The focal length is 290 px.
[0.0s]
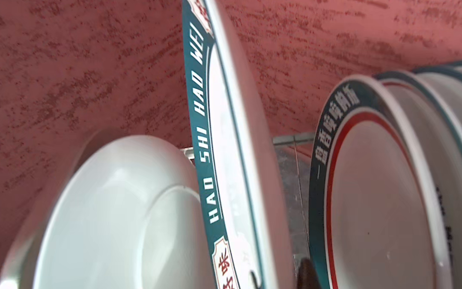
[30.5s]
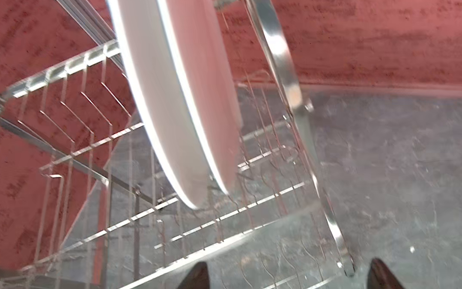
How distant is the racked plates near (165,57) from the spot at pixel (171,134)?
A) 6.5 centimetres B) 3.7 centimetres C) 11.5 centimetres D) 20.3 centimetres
B) 3.7 centimetres
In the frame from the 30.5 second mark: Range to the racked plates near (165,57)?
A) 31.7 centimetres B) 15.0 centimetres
B) 15.0 centimetres
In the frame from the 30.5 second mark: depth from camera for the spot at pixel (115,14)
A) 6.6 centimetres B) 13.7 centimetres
B) 13.7 centimetres
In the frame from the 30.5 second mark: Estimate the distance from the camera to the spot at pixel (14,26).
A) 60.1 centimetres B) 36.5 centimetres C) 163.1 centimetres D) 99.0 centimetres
A) 60.1 centimetres
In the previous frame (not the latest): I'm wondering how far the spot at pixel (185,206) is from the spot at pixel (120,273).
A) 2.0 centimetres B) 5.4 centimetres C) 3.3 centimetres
B) 5.4 centimetres
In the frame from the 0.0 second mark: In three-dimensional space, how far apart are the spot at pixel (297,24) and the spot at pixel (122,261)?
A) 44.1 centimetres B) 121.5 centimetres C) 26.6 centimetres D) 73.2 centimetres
A) 44.1 centimetres
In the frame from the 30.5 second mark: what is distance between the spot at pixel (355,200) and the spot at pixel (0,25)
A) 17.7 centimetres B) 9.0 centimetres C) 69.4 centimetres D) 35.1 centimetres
C) 69.4 centimetres
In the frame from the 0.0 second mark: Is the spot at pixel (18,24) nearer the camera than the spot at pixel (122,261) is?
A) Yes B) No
B) No
